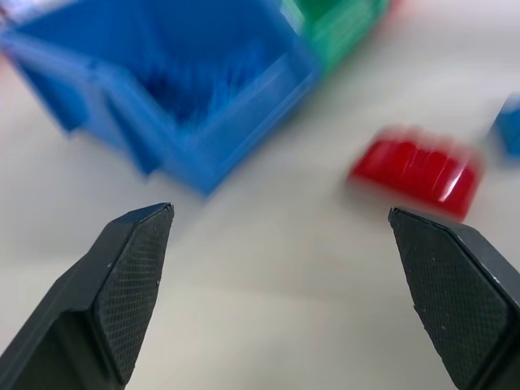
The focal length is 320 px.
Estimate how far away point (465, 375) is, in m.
0.064
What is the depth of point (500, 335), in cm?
5.8
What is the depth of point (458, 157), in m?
0.163
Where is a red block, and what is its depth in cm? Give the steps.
Position in the image: (419, 169)
Edge pixels: (368, 148), (476, 188)
Apparent size = sqrt((476 - 368)^2 + (188 - 148)^2) = 115 px
True size ≈ 5.6 cm
Distance from the camera = focal length * true size / apparent size = 320 * 5.6 / 115 = 15.6 cm
